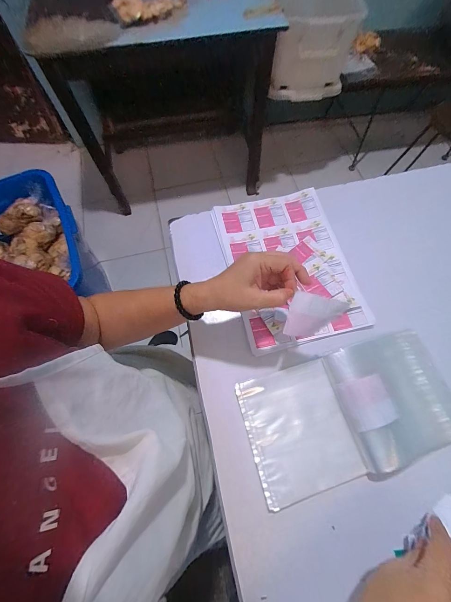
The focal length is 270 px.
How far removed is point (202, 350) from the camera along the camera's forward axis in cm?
43.2

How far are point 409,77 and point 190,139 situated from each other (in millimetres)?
1187

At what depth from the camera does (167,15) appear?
794mm

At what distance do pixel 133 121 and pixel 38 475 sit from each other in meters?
1.591

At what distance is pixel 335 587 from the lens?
333 mm

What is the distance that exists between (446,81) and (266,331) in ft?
6.281

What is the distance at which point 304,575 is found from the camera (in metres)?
0.343

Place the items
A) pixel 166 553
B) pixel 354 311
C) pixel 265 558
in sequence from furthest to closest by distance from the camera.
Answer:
pixel 354 311 > pixel 265 558 > pixel 166 553

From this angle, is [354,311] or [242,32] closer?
[354,311]

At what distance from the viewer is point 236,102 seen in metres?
1.175

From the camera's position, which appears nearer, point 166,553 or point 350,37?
point 166,553

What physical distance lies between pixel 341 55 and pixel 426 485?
134.6cm

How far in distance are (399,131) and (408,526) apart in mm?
1960

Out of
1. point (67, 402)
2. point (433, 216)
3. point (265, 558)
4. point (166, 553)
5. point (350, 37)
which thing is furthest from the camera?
point (350, 37)

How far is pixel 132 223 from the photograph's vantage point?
4.942 feet

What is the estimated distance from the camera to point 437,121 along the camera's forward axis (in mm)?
1378

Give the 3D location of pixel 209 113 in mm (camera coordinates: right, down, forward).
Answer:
(-76, -911, 1236)

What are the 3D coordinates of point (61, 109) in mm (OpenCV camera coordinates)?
(-845, -992, 1324)

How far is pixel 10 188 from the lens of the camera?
0.940 metres

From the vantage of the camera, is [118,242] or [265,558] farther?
[118,242]

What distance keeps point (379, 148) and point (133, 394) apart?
200.9 cm

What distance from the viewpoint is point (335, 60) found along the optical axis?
3.205 ft

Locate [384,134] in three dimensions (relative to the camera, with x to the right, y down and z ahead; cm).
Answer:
(97.9, -102.2, 156.4)
